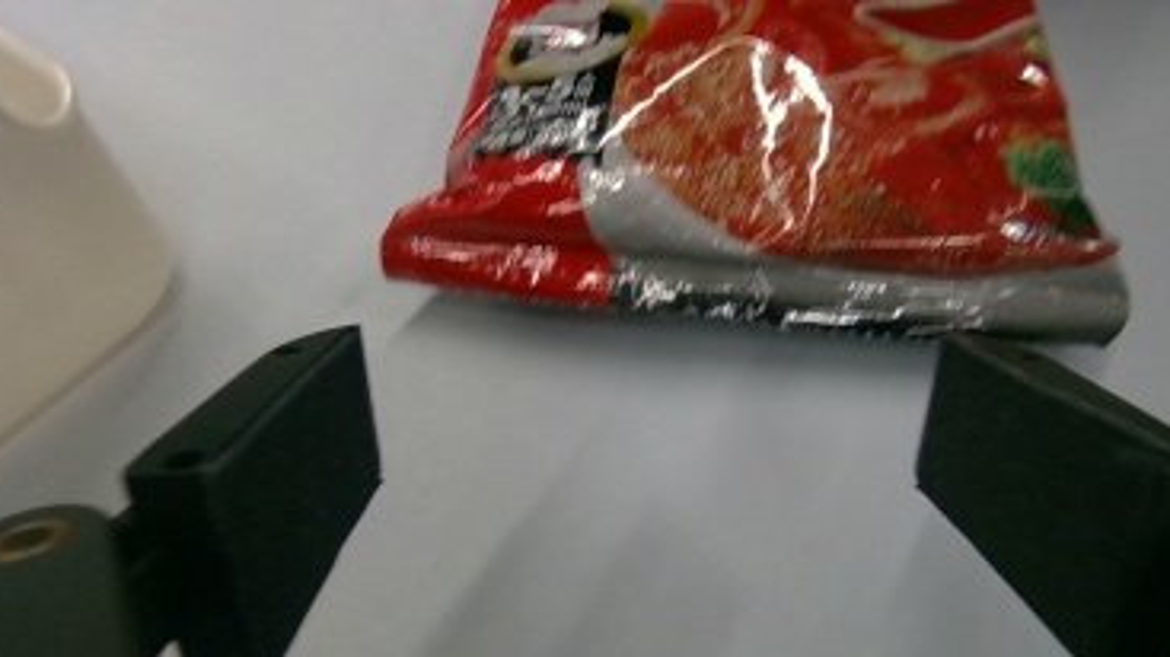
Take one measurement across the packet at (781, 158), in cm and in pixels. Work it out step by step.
True size ≈ 13.4 cm
Endpoints: (455, 144), (1076, 172)
Size in the image = sqrt((1076 - 455)^2 + (172 - 144)^2) = 622 px
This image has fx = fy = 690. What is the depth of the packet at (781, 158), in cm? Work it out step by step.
Depth = focal length * true size / size in the image = 690 * 13.4 / 622 = 14.9 cm
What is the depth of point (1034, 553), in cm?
8.1
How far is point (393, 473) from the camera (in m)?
0.147
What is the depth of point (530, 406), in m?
0.154
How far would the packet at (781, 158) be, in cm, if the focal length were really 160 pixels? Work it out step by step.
Depth = focal length * true size / size in the image = 160 * 13.4 / 622 = 3.4 cm
